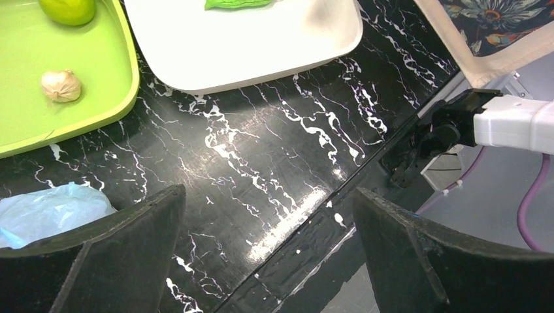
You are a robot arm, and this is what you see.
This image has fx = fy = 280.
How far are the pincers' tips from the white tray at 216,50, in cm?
About 41.9 cm from the white tray at 216,50.
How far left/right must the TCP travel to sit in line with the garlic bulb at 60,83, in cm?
Should be 30.3 cm left.
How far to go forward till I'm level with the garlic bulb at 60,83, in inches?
Roughly 10.2 in.
